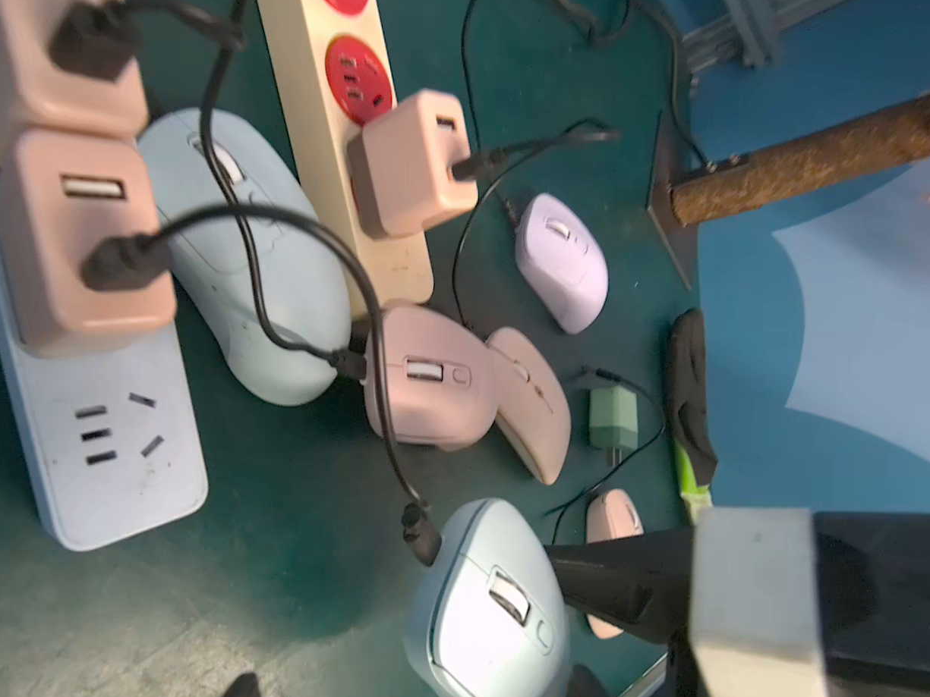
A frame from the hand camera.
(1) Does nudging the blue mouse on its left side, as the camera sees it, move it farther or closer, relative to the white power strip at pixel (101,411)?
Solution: farther
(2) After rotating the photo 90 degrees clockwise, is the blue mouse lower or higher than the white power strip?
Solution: lower
